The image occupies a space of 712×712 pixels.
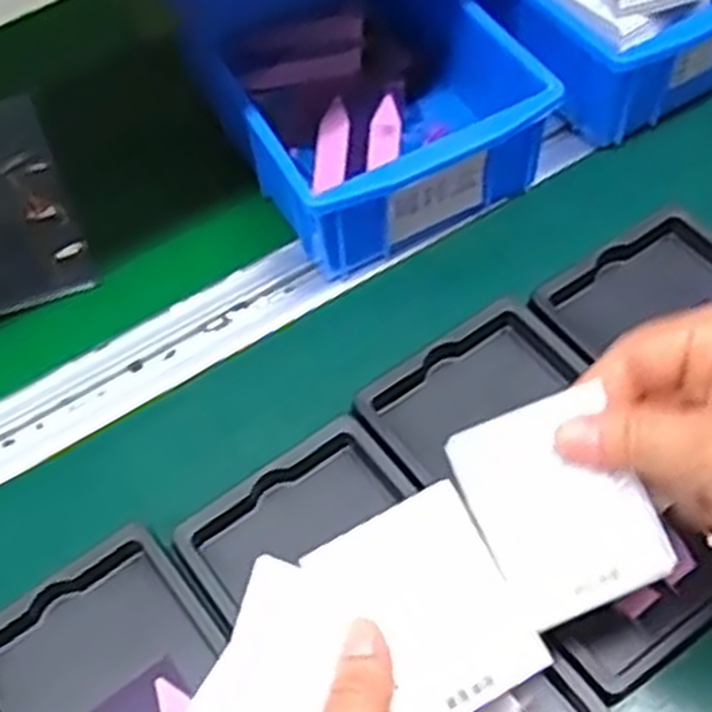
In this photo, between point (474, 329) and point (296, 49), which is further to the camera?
point (296, 49)

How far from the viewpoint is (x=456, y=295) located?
0.77 meters

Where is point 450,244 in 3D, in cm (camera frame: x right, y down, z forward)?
(7.3, -8.6, 76.2)

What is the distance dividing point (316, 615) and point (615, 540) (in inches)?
4.08

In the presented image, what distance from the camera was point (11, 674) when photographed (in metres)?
0.38

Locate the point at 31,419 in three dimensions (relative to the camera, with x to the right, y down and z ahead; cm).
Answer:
(-15.1, 2.9, 44.8)

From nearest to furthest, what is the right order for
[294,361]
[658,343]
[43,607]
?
[658,343] → [43,607] → [294,361]

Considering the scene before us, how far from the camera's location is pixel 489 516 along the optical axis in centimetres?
32.7

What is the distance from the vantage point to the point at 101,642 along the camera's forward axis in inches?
15.46

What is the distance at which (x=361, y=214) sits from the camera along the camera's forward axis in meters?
0.45

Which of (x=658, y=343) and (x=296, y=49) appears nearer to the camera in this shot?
(x=658, y=343)

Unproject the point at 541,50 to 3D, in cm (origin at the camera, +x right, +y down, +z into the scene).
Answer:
(9.3, -15.4, 50.0)

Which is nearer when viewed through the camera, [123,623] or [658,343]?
[658,343]

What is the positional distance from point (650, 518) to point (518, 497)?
1.79 inches

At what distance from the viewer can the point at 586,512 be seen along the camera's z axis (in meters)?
0.33

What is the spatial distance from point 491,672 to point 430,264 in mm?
488

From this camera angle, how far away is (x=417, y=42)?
53.4cm

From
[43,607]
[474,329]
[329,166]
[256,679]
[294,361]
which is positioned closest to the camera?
[256,679]

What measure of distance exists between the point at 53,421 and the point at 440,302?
39.2 cm

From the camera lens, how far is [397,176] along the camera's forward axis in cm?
44.0

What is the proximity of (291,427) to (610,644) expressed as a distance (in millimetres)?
370

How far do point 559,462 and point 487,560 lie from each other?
0.138 feet

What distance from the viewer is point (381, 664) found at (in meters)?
0.30
